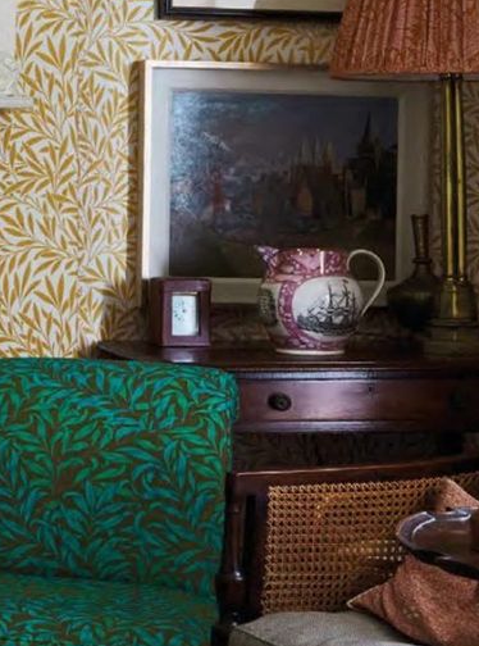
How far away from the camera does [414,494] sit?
10.1ft

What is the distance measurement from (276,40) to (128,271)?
24.0 inches

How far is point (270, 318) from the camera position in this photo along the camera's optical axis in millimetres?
3780

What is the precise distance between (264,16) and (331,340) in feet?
2.59

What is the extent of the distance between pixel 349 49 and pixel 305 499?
43.5 inches

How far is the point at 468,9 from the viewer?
362cm

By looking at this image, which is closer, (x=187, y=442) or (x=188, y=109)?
(x=187, y=442)

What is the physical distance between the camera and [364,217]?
418 centimetres

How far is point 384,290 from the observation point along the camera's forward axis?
4203 millimetres

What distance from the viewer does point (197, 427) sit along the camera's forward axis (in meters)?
3.38

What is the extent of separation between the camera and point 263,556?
116 inches

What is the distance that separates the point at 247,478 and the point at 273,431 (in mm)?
673

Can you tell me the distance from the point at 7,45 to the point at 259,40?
0.60m

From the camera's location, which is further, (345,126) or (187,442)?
(345,126)

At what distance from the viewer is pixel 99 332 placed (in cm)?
397

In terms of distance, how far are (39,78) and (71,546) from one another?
40.8 inches

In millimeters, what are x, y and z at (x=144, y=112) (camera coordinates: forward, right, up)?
(4054, -209, 461)

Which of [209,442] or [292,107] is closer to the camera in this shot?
[209,442]

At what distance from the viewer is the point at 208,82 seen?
13.4 ft

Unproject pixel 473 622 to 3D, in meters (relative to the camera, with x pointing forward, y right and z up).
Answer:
(2.66, 0.34, -0.44)

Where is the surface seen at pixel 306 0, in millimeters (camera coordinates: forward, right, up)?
(4099, 149, 712)
